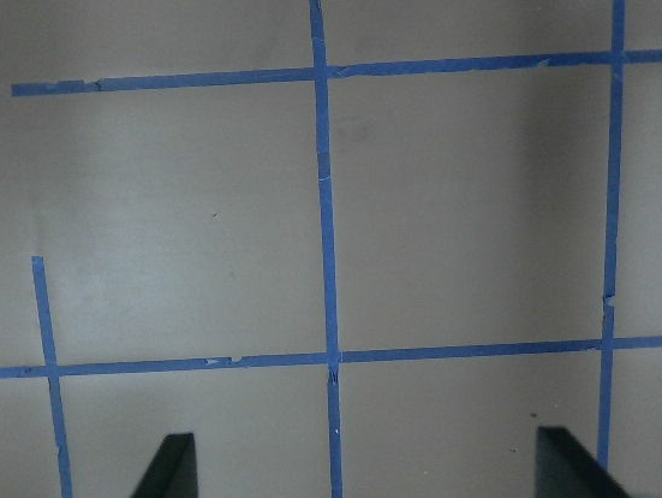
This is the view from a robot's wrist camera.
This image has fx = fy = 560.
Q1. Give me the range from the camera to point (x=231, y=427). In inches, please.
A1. About 19.7in.

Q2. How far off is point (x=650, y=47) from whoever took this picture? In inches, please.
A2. About 17.6in.

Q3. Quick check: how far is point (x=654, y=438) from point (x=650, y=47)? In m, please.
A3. About 0.339m.

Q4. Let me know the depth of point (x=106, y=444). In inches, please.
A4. About 19.8in.

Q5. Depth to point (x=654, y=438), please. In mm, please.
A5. About 509mm.

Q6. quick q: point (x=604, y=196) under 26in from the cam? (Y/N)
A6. Y.

